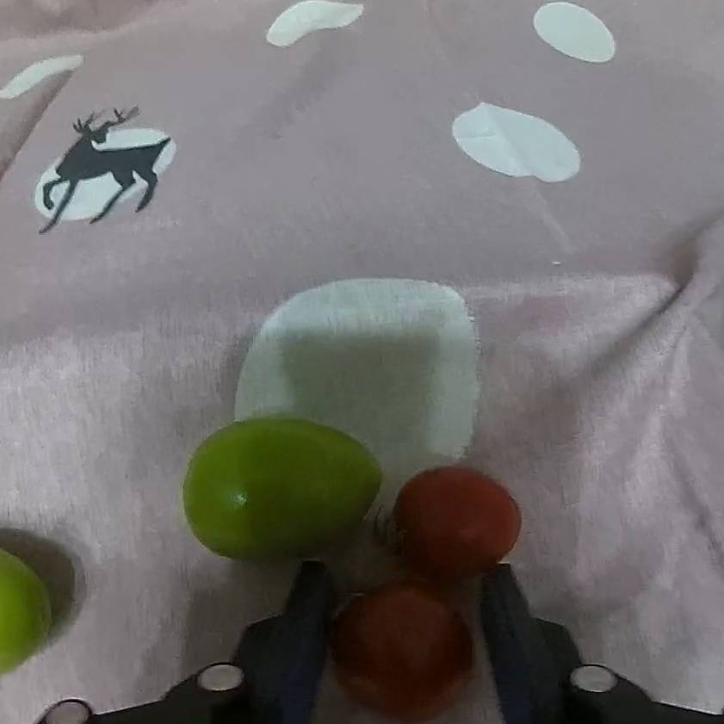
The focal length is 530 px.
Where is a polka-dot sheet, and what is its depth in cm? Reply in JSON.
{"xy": [439, 158], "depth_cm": 21.4}
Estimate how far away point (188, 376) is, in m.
0.123
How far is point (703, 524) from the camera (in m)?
0.131
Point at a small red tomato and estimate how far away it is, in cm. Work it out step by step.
Pixel: (458, 523)
Endpoints: (397, 535), (518, 507)
Apparent span = √((518 - 397)² + (535 - 507)²) = 124 px
Real span ≈ 2.9 cm
Distance from the camera = focal length × real span / apparent span = 530 × 2.9 / 124 = 12.4 cm
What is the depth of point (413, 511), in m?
0.121
